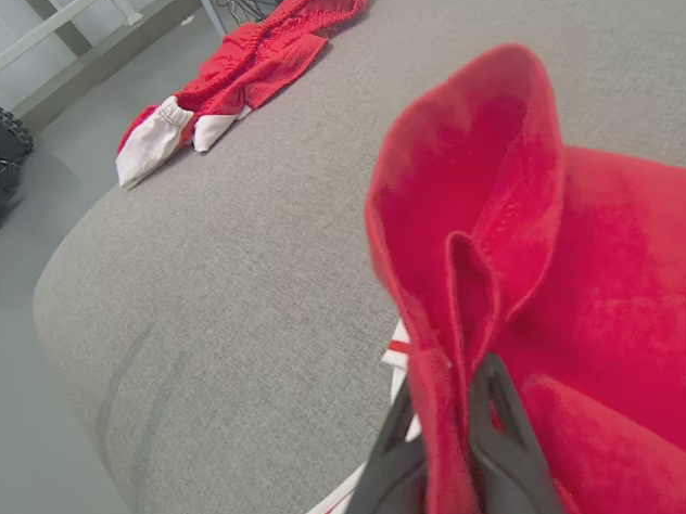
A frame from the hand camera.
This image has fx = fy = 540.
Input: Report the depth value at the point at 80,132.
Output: Roughly 2036 mm.
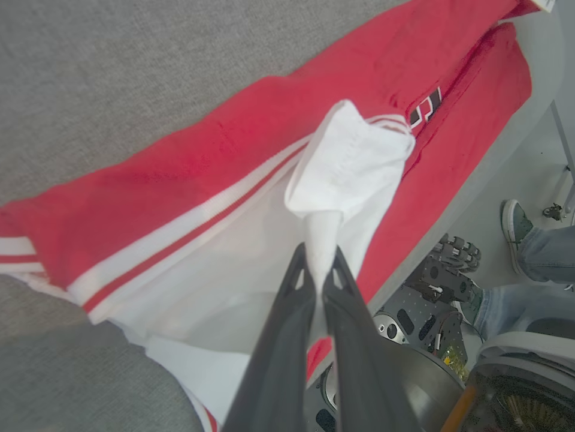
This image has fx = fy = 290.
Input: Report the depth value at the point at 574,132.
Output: Roughly 564 mm.
